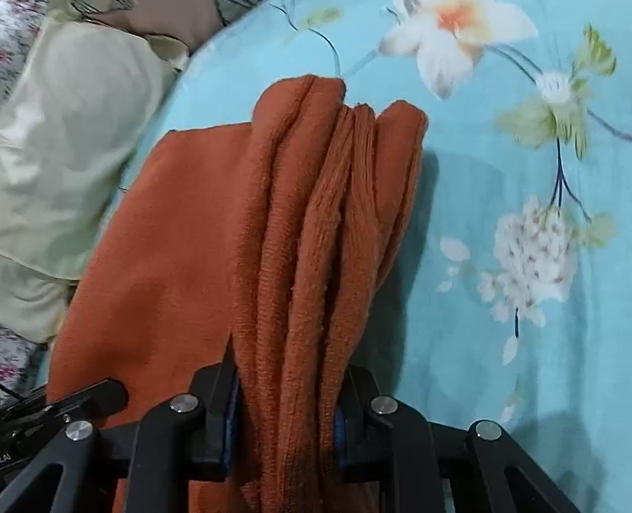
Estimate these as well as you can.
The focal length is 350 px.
the spot at pixel x=459, y=240 observed depth: 147 millimetres
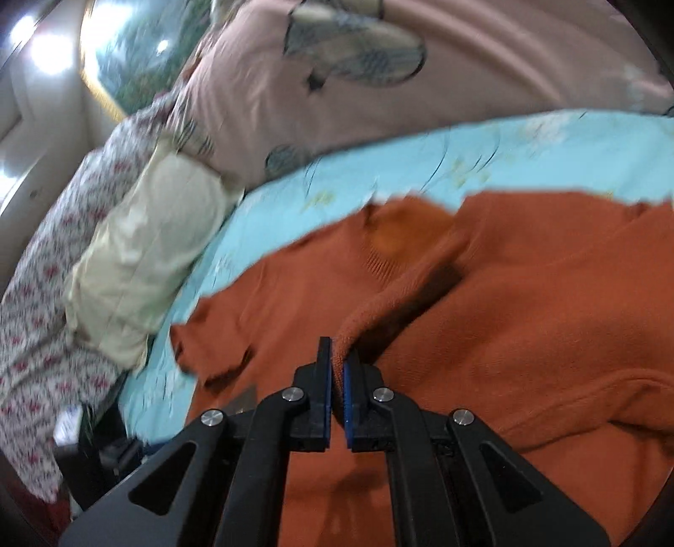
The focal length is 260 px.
the spot at pixel x=343, y=127 observed depth: 376 millimetres
